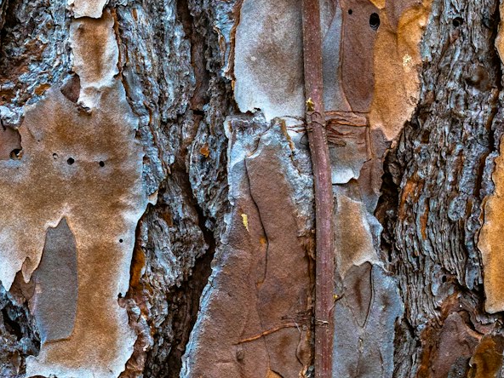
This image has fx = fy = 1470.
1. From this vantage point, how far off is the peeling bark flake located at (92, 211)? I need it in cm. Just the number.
37.0
